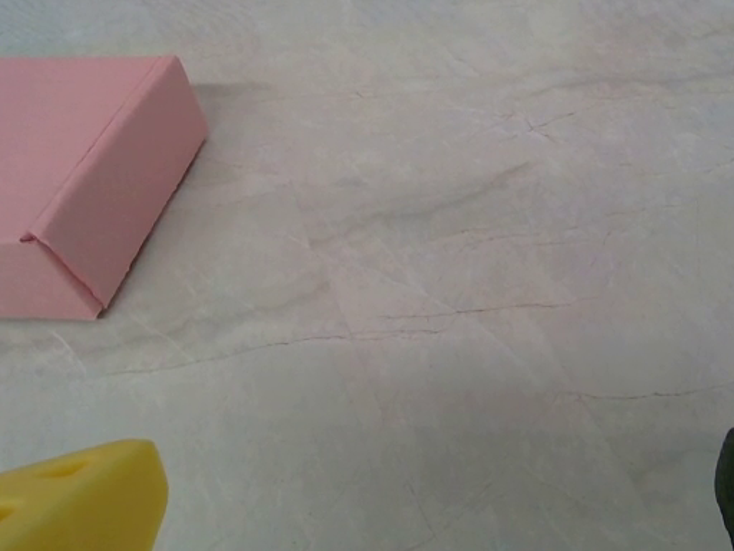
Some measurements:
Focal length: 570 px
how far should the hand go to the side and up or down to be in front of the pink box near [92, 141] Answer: The offset is 12.6 centimetres left and 2.0 centimetres up.
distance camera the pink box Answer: 20.2 centimetres, roughly.
